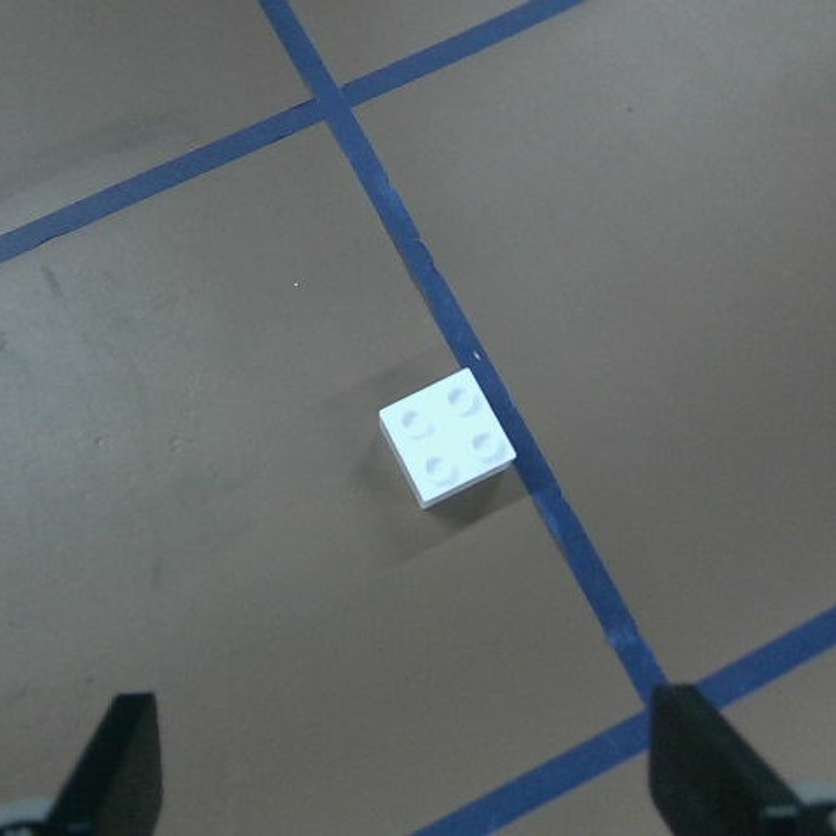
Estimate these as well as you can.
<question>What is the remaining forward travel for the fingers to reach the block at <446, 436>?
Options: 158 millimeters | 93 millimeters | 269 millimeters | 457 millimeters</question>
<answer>93 millimeters</answer>
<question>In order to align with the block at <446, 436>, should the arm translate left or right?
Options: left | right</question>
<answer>right</answer>
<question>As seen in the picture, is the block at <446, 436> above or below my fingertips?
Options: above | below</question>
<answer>above</answer>
